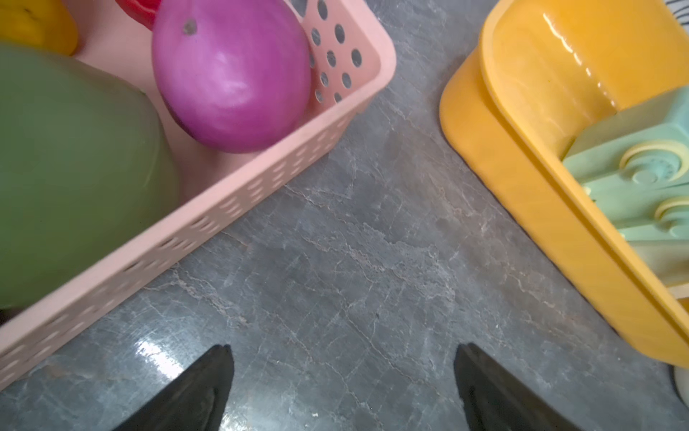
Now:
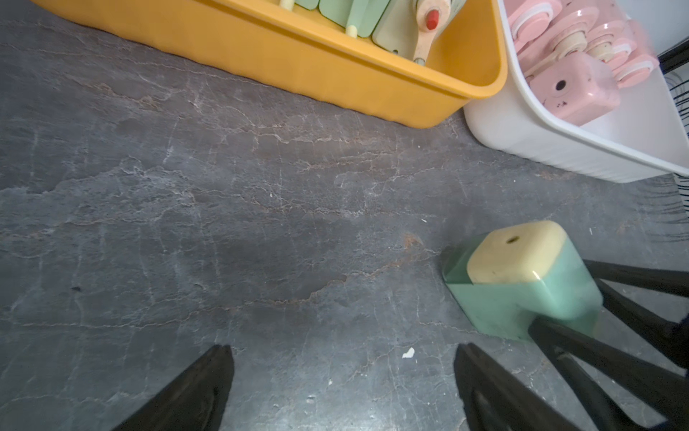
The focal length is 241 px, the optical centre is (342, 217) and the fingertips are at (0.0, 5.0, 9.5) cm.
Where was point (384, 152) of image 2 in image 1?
[588, 345]
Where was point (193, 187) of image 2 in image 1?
[457, 288]
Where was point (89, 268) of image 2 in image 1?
[387, 306]
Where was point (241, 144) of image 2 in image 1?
[495, 274]
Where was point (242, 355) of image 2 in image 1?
out of view
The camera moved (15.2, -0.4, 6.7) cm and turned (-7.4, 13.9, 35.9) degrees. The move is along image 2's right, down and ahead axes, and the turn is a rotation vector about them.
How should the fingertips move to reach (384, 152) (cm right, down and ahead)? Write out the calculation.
Same point in image 1: (588, 345)
Lens distortion: small
Corrected for the turn = (588, 345) rotated by (7.4, -13.9, -35.9) degrees = (502, 174)
Parallax in x = 502 − 384 = 118 px
Pixels from centre = 502 − 342 = 160 px
Depth = (focal length × move right − pixels from centre × move ahead) ÷ parallax = (241 × 15.2 − 160 × 6.7) ÷ 118 = (3663.2 − 1072) ÷ 118 = 2591.2 ÷ 118 = 22.0 cm
Right of the camera ≈ 3.8 cm
Down from the camera ≈ -5.5 cm
From the fingertips = (right, down, depth) − fingertips = (3.8, -5.5, 22.0) − (0.0, 5.0, 9.5) = (3.8, -10.5, 12.5) cm
If I closed now, would that point be between the fingertips? no
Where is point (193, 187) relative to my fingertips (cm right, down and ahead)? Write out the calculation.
Same point in image 1: (457, 288)
Lens distortion: small
Corrected for the turn = (457, 288) rotated by (7.4, -13.9, -35.9) degrees = (402, 197)
Parallax in x = 402 − 193 = 209 px
Pixels from centre = 402 − 342 = 60 px
Depth = (focal length × move right − pixels from centre × move ahead) ÷ parallax = (241 × 15.2 − 60 × 6.7) ÷ 209 = (3663.2 − 402) ÷ 209 = 3261.2 ÷ 209 = 15.6 cm
Right of the camera = (x − centre x) × depth ÷ focal length = (193 − 342) × 15.6 ÷ 241 = -9.6 cm
Down from the camera = (y − centre y) × depth ÷ focal length = (187 − 217) × 15.6 ÷ 241 = -1.9 cm
From the fingertips = (right, down, depth) − fingertips = (-9.6, -1.9, 15.6) − (0.0, 5.0, 9.5) = (-9.6, -6.9, 6.1) cm
If I closed now, would that point be between the fingertips? no
